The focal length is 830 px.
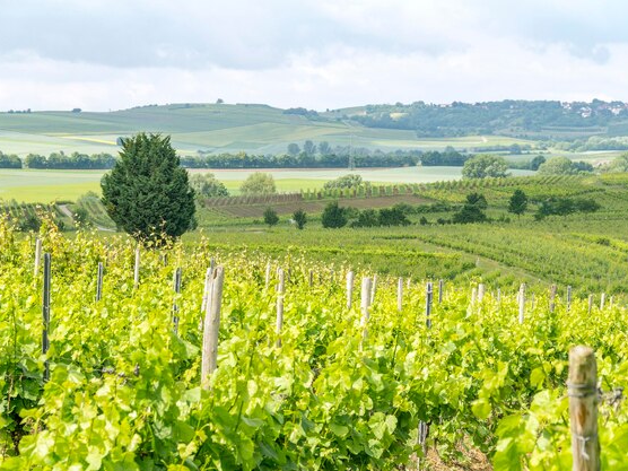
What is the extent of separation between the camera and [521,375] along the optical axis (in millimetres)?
9865

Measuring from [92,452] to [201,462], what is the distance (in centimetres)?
87

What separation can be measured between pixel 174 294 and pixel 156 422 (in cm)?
295

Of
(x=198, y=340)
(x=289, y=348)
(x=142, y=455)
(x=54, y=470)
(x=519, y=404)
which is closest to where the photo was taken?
(x=54, y=470)

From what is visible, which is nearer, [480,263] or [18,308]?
[18,308]

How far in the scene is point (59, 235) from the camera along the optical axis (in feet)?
54.3

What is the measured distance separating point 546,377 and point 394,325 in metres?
4.57

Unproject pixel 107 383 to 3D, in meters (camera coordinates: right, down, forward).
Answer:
(-0.97, 0.70, 3.93)

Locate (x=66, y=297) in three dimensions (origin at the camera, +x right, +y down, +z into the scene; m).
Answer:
(-2.91, 0.73, 9.77)

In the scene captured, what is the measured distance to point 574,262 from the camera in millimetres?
49867

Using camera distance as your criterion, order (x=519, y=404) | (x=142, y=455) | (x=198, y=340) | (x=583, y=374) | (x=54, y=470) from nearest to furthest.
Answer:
1. (x=583, y=374)
2. (x=54, y=470)
3. (x=142, y=455)
4. (x=198, y=340)
5. (x=519, y=404)

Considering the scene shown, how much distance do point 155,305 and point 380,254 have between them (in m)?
39.8

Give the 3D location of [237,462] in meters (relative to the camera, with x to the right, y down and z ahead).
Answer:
(-0.38, 1.14, 4.19)

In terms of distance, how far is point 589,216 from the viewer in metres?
76.2

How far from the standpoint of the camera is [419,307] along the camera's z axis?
39.1 ft

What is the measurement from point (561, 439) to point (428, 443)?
185 inches

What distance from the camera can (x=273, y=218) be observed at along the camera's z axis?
7798 centimetres

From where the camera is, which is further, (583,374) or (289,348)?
(289,348)

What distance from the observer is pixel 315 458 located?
18.0 ft

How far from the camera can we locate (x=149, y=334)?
4690 millimetres

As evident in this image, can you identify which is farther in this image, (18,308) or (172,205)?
(172,205)

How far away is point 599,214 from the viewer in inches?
3045

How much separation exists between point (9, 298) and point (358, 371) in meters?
3.99
